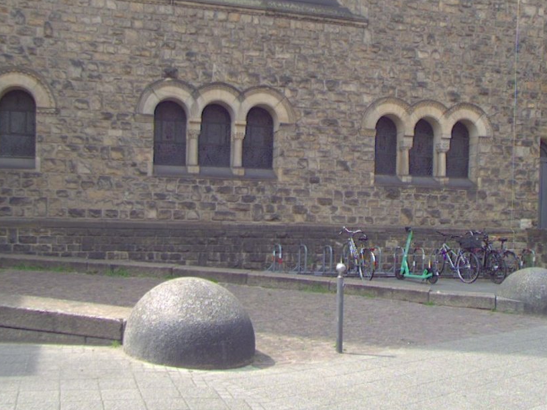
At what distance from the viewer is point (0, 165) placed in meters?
13.5

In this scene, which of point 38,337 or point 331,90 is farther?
point 331,90

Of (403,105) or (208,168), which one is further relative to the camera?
(403,105)

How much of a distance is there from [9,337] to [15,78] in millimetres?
8505

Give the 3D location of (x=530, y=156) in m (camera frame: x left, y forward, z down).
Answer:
(-6.57, 17.35, -1.19)

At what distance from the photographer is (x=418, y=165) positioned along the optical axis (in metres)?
16.8

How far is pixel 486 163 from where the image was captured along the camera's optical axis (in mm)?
16959

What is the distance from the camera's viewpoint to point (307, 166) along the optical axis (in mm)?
15534

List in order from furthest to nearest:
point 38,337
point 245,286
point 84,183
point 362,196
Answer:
point 362,196 → point 84,183 → point 245,286 → point 38,337

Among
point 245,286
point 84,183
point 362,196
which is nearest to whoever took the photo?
point 245,286

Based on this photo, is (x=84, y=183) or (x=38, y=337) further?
(x=84, y=183)

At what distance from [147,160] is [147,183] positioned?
485 millimetres

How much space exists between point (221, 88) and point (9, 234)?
544 centimetres

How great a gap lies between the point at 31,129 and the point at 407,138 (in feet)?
28.6

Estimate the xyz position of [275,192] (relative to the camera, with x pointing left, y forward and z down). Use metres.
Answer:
(-0.04, 15.29, -0.26)

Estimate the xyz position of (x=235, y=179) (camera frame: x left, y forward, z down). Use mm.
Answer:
(849, 14992, -546)

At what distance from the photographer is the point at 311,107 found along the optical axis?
51.0 feet

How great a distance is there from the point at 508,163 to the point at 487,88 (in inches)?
75.1

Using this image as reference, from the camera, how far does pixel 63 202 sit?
1386cm

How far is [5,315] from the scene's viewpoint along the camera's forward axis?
6.50 metres

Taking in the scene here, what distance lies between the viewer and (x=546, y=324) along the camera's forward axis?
9771 mm

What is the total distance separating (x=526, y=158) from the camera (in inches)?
681

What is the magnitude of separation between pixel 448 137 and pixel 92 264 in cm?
938
